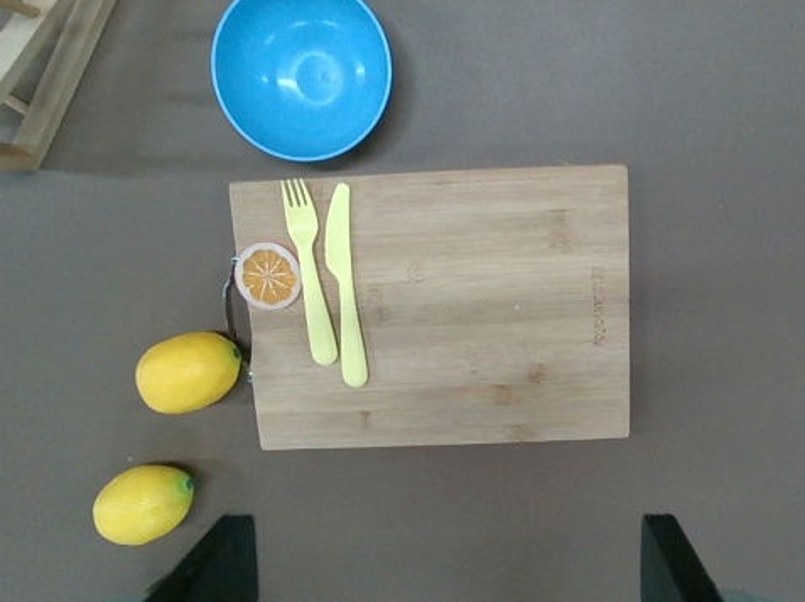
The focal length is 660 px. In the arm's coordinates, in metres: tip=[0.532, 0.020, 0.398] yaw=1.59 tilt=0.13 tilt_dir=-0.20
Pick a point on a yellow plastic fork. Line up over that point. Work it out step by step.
Yellow plastic fork: at (301, 215)
Where the gripper would land: (493, 254)
Offset right in the picture ≈ -0.157 m
Offset up in the picture ≈ 0.036 m
Picture right, in the arm's axes = (cos(yaw), sin(yaw)) = (cos(1.59), sin(1.59)) = (-0.019, 1.000)
Picture up, in the arm's axes = (-sin(yaw), cos(yaw)) = (-1.000, -0.019)
Move = offset right × picture right + offset up × picture up = -0.157 × (-0.019, 1.000) + 0.036 × (-1.000, -0.019) = (-0.033, -0.158) m
New position = tip + move = (0.532, 0.020) + (-0.033, -0.158) = (0.499, -0.138) m
Length of the move = √((-0.033)² + (-0.158)²) = 0.161 m
Lined up already (within 0.02 m)? 0.161 ≥ 0.02, so no
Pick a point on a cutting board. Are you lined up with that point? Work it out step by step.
Cutting board: at (491, 274)
Where the gripper would land: (493, 254)
Offset right in the picture ≈ -0.001 m
Offset up in the picture ≈ -0.016 m
Picture right, in the arm's axes = (cos(yaw), sin(yaw)) = (cos(1.59), sin(1.59)) = (-0.019, 1.000)
Picture up, in the arm's axes = (-sin(yaw), cos(yaw)) = (-1.000, -0.019)
Move = offset right × picture right + offset up × picture up = -0.001 × (-0.019, 1.000) + (-0.016) × (-1.000, -0.019) = (0.016, -0.001) m
New position = tip + move = (0.532, 0.020) + (0.016, -0.001) = (0.548, 0.019) m
Length of the move = √(0.016² + (-0.001)²) = 0.016 m
Lined up (within 0.02 m)? 0.016 < 0.02, so yes
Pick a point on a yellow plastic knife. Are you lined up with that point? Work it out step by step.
Yellow plastic knife: at (338, 225)
Where the gripper would land: (493, 254)
Offset right in the picture ≈ -0.127 m
Offset up in the picture ≈ 0.027 m
Picture right, in the arm's axes = (cos(yaw), sin(yaw)) = (cos(1.59), sin(1.59)) = (-0.019, 1.000)
Picture up, in the arm's axes = (-sin(yaw), cos(yaw)) = (-1.000, -0.019)
Move = offset right × picture right + offset up × picture up = -0.127 × (-0.019, 1.000) + 0.027 × (-1.000, -0.019) = (-0.025, -0.128) m
New position = tip + move = (0.532, 0.020) + (-0.025, -0.128) = (0.507, -0.108) m
Length of the move = √((-0.025)² + (-0.128)²) = 0.130 m
Lined up (within 0.02 m)? 0.130 ≥ 0.02, so no
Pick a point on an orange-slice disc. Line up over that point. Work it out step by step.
Orange-slice disc: at (267, 270)
Where the gripper would land: (493, 254)
Offset right in the picture ≈ -0.190 m
Offset up in the picture ≈ -0.010 m
Picture right, in the arm's axes = (cos(yaw), sin(yaw)) = (cos(1.59), sin(1.59)) = (-0.019, 1.000)
Picture up, in the arm's axes = (-sin(yaw), cos(yaw)) = (-1.000, -0.019)
Move = offset right × picture right + offset up × picture up = -0.190 × (-0.019, 1.000) + (-0.010) × (-1.000, -0.019) = (0.014, -0.190) m
New position = tip + move = (0.532, 0.020) + (0.014, -0.190) = (0.546, -0.170) m
Length of the move = √(0.014² + (-0.190)²) = 0.191 m
Lined up already (within 0.02 m)? 0.191 ≥ 0.02, so no
